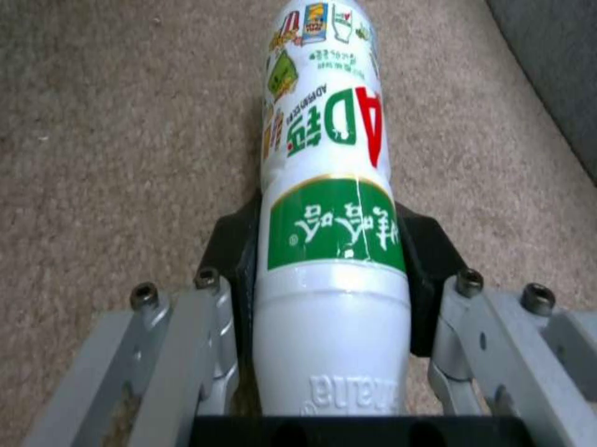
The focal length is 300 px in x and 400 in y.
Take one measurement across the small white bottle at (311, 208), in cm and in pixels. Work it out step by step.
True size ~ 4.4 cm
Edge pixels: (261, 208), (395, 208)
Apparent size = 395 - 261 = 134 px
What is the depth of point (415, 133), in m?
0.209
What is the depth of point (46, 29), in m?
0.131
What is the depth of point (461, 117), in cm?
23.9
